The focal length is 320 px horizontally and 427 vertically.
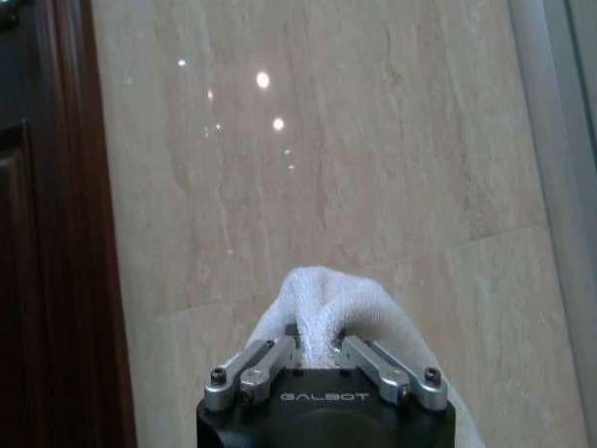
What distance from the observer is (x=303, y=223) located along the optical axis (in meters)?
0.377

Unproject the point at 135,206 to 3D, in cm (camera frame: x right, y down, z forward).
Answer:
(-20.1, -1.6, 39.3)

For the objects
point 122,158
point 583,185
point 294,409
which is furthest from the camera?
point 122,158

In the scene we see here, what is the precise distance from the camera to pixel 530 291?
35.3 cm

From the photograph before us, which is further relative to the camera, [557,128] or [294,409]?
[557,128]

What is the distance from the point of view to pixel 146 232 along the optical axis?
1.278 ft

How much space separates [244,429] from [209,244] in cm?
28.5

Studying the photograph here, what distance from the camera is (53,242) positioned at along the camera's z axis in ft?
1.648

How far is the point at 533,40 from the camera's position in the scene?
0.353 meters

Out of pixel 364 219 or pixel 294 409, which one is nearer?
pixel 294 409

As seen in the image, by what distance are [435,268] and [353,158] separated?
133 mm

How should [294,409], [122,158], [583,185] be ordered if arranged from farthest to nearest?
[122,158] > [583,185] > [294,409]

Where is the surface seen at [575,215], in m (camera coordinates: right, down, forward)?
(0.284, -0.006, 0.324)

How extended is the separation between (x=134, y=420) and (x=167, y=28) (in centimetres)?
36.4

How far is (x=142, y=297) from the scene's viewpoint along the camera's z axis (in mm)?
385

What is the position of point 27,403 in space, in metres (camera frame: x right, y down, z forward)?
(-0.423, 0.210, 0.491)

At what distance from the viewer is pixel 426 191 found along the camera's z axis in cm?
36.9

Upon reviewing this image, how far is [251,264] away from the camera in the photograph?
378 millimetres

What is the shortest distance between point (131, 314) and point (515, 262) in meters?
0.452

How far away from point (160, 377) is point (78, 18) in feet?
1.135

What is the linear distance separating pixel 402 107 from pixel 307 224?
153 millimetres

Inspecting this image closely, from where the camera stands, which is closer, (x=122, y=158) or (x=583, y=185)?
(x=583, y=185)

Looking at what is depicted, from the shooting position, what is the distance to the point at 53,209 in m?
0.505
